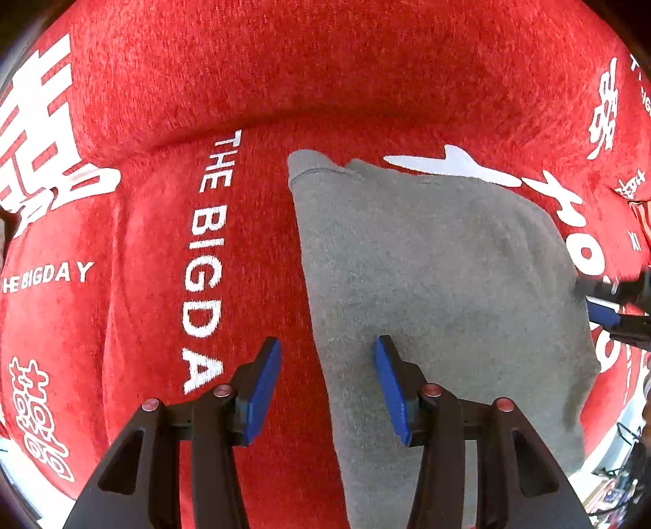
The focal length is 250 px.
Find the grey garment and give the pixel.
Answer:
(440,285)

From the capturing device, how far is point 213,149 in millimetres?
233

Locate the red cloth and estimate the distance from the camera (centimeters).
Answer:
(326, 81), 17.5 centimeters

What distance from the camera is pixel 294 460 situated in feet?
0.448

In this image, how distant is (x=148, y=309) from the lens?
16.9 centimetres

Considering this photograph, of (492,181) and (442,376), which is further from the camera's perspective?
(492,181)

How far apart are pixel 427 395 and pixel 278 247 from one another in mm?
149

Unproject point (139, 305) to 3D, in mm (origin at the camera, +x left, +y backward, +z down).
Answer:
(162, -171, 24)

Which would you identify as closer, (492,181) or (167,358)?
(167,358)

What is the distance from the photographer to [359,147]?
0.234m

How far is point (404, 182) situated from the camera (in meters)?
0.170

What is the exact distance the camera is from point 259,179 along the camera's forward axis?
8.42 inches

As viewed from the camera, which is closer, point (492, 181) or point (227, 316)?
point (227, 316)

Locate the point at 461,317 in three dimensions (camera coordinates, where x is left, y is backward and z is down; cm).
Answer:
(-7.6, -12.6, 2.2)

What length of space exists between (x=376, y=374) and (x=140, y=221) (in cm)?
26.1

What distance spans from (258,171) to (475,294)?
8.23 inches

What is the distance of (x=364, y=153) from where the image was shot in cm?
23.2

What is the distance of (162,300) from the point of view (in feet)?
0.563

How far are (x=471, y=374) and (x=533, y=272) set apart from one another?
0.094 metres
